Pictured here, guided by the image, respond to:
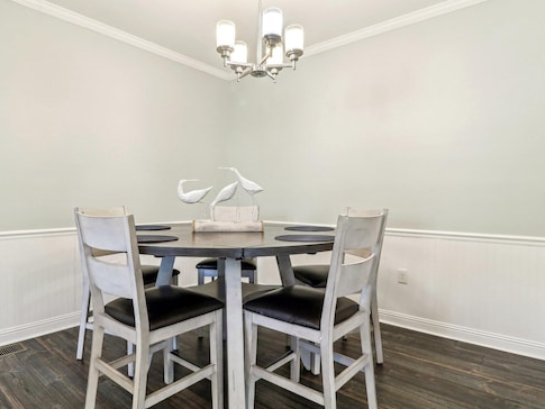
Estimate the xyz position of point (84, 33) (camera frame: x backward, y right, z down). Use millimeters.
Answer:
(-2688, -1566, -1429)

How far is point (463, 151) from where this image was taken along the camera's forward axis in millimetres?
2570

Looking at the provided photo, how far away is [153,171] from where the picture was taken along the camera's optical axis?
324cm

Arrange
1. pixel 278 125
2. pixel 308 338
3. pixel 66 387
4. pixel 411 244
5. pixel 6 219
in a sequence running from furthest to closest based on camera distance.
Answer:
pixel 278 125 > pixel 411 244 > pixel 6 219 > pixel 66 387 > pixel 308 338

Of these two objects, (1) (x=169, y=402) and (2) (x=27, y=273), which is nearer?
(1) (x=169, y=402)

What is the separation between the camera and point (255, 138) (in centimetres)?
372

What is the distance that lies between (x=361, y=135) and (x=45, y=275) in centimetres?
282

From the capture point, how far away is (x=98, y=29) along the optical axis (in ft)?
9.05

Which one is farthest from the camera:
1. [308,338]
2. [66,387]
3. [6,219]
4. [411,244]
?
[411,244]

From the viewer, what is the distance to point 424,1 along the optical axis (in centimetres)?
259

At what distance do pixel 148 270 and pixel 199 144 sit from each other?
5.96ft

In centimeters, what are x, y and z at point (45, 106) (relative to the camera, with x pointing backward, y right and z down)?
(-245, -174, -75)

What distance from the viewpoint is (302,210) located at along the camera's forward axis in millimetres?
3375

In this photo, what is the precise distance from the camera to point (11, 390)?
1683 millimetres

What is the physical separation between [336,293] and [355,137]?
2.00 m

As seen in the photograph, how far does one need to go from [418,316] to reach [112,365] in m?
2.26

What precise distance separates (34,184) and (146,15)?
1609mm

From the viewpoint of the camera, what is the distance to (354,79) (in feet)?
10.0

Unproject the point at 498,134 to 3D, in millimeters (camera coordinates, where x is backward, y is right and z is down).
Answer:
(-2442, 1554, -488)

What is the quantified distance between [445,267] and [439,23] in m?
1.86

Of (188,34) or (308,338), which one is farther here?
(188,34)

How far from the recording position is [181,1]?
248 centimetres

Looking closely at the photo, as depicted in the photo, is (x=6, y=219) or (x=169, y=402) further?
(x=6, y=219)
